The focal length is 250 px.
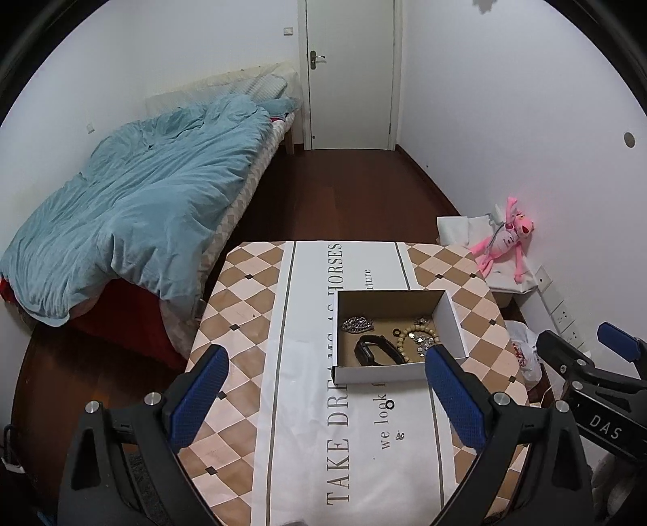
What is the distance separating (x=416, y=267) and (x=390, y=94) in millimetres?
2193

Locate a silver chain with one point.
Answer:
[358,325]

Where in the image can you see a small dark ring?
[390,404]

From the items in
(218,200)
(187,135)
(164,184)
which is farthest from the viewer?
(187,135)

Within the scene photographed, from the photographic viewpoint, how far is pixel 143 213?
0.393m

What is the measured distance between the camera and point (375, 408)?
30.2 centimetres

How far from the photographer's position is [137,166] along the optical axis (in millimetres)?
840

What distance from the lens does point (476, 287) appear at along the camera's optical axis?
44.3 centimetres

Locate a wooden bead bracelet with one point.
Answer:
(404,340)

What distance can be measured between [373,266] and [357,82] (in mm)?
2160

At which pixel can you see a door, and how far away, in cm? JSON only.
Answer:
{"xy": [350, 73], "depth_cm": 168.8}

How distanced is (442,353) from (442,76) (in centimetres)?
179.3

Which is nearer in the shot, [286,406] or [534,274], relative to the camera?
[286,406]

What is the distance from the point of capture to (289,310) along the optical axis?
0.421 m

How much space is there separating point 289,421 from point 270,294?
23.0cm

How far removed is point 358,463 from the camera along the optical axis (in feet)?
0.815

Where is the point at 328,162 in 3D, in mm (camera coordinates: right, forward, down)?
(27, 2033, -996)

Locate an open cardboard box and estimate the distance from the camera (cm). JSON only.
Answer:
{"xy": [455, 320], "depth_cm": 31.6}

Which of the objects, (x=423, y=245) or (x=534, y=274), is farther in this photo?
(x=534, y=274)

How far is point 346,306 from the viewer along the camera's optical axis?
385mm

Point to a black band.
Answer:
(374, 351)

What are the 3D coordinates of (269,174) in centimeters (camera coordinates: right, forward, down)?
(-45.9, 188.4, -82.6)

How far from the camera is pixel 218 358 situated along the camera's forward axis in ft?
0.330
